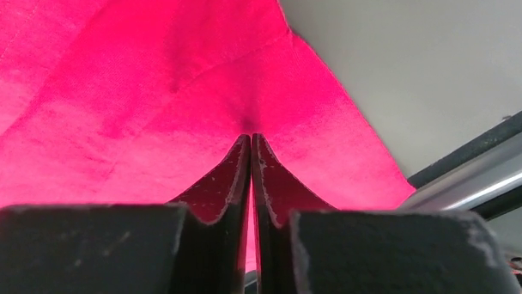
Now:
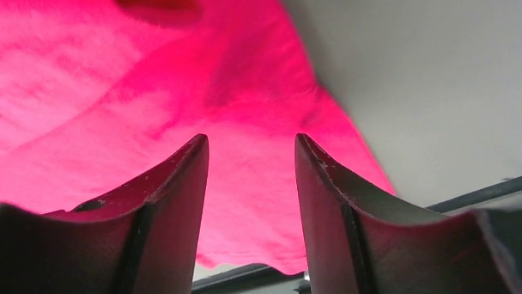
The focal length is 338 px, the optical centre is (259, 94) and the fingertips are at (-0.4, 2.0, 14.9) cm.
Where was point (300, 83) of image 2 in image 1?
[269, 28]
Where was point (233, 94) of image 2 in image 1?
[196, 59]
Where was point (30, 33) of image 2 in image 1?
out of view
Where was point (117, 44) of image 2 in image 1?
[44, 15]
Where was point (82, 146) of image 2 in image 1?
[29, 164]
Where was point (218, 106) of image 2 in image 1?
[180, 78]
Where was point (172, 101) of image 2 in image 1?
[125, 82]
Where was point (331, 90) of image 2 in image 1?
[305, 33]
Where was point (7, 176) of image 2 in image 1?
out of view
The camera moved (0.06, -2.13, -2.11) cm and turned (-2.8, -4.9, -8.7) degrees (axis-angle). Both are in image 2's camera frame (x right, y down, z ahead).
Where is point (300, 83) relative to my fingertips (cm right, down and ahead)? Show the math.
In image 1: (269, 28)
Lens distortion: small
Corrected for the turn = (269, 28) rotated by (2.8, 4.9, 8.7) degrees = (310, 15)
Parallax in y = 15 - 83 = -68 px
Pixels from centre = 15 - 94 = -79 px
Depth = (focal length · move down - pixels from centre · move ahead) / parallax = (338 · (-2.13) - (-79) · (-2.11)) / (-68) = (-719.94 - 166.69) / (-68) = -886.63 / (-68) = 13.0 cm
Right of the camera = (x - centre x) · depth / focal length = (300 - 259) · 13.0 / 338 = 1.6 cm
Down from the camera = (y - centre y) · depth / focal length = (83 - 94) · 13.0 / 338 = -0.4 cm
Offset = (right, down, depth) - fingertips = (1.6, -0.4, 13.0) - (-0.4, 2.0, 14.9) = (2.0, -2.4, -1.9) cm
Would the fingertips close on that exact spot? no
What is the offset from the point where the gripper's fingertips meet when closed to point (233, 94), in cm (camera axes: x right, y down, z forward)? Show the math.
In image 1: (196, 59)
Lens distortion: small
Corrected for the turn = (196, 59) rotated by (2.8, 4.9, 8.7) degrees = (232, 36)
Parallax in y = 36 - 94 = -58 px
Pixels from centre = 36 - 94 = -58 px
Depth = (focal length · move down - pixels from centre · move ahead) / parallax = (338 · (-2.13) - (-58) · (-2.11)) / (-58) = (-719.94 - 122.38) / (-58) = -842.32 / (-58) = 14.5 cm
Right of the camera = (x - centre x) · depth / focal length = (233 - 259) · 14.5 / 338 = -1.1 cm
Down from the camera = (y - centre y) · depth / focal length = (94 - 94) · 14.5 / 338 = 0.0 cm
Offset = (right, down, depth) - fingertips = (-1.1, 0.0, 14.5) - (-0.4, 2.0, 14.9) = (-0.7, -2.0, -0.4) cm
Would the fingertips close on that exact spot? maybe
